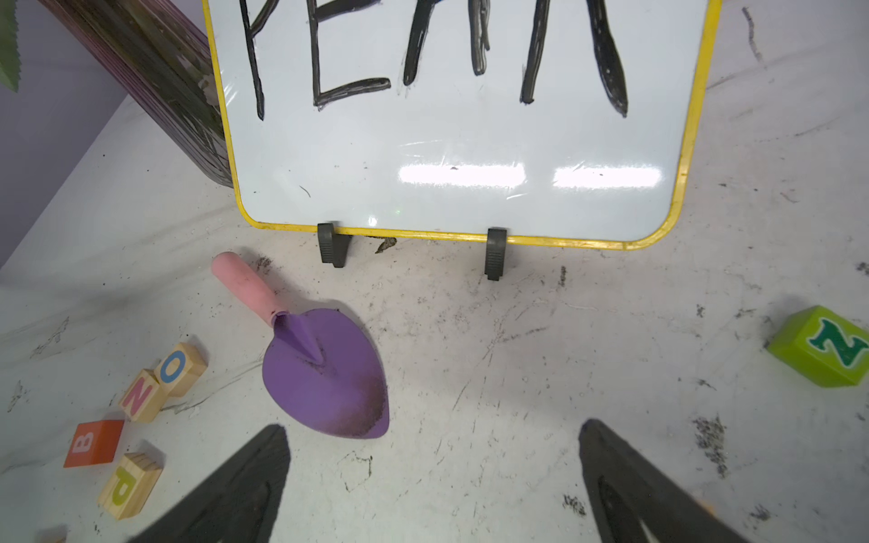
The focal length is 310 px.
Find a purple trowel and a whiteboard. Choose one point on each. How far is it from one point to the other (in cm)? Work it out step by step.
Purple trowel: at (324, 379), depth ≈ 21.5 cm
Whiteboard: at (432, 155), depth ≈ 23.0 cm
Offset across the image ≈ 17.1 cm
Depth offset = 23.0 − 21.5 = 1.5 cm
Distance = √(offset across the image² + depth offset²) = √(17.1² + 1.5²) = 17.2 cm
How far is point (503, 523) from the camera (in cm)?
17.9
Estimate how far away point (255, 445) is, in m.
0.083
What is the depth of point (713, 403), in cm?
17.9
